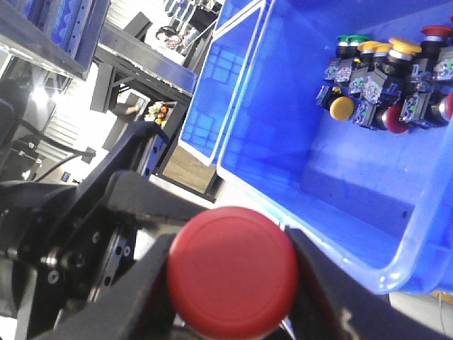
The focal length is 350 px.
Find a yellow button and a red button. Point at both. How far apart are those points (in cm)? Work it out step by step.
Yellow button: pixel (342, 108), depth: about 54.9 cm
Red button: pixel (233, 272), depth: about 9.0 cm
Difference across the image: about 21.0 cm
Depth difference = 54.9 - 9.0 = 45.9 cm
Straight-line distance = sqrt(difference across the image^2 + depth difference^2) = sqrt(21.0^2 + 45.9^2) = 50.5 cm
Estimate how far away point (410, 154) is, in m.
0.42
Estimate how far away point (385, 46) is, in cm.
44.7
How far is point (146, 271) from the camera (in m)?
0.09
